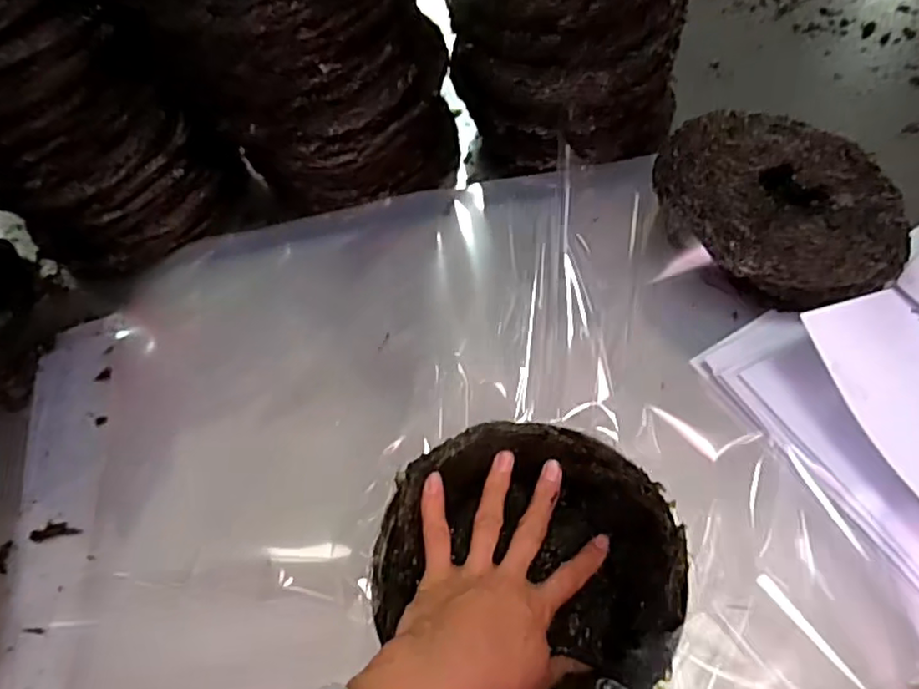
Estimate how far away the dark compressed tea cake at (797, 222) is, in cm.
56.0
